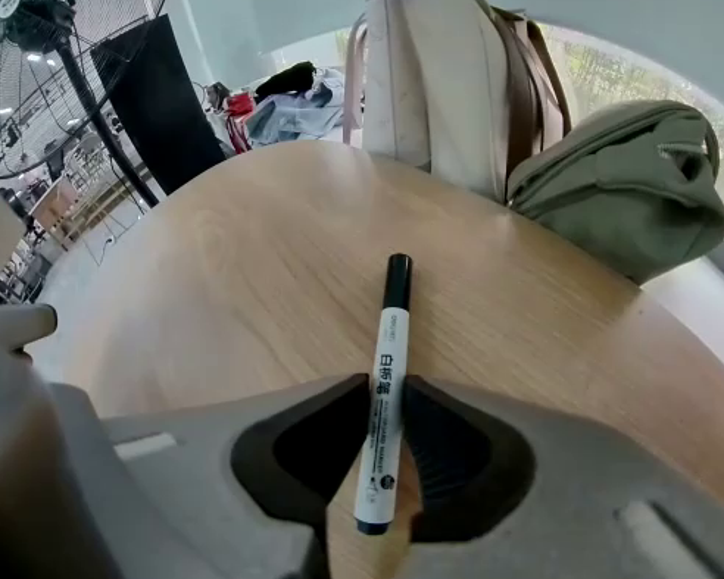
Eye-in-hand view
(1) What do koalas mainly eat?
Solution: Koalas mainly eat eucalyptus leaves.
(2) Compute the depth of the marker at (381, 381) in camera coordinates. A rough figure will do.
Solution: 4 in
(3) Say which is more distant from the camera: the surface at (546, 232) or the surface at (212, 156).
Solution: The surface at (212, 156)
(4) Find the depth of the surface at (542, 191). A rough figure will do.
Solution: 5 in
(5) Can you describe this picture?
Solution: A gripper with black fingertips is holding a white pen with a black cap over a table, with some bags near the far edge and a cluttered room behind.
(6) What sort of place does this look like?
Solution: An indoor room or workspace
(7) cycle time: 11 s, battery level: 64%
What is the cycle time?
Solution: The cycle time is 11 s.
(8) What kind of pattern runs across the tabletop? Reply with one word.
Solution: Woodgrain
